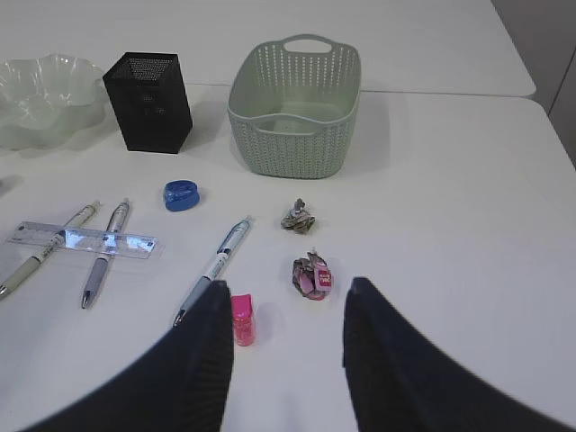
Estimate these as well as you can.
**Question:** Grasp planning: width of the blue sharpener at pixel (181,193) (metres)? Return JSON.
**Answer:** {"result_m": 0.039}

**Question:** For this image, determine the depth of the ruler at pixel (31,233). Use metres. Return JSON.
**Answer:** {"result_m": 0.493}

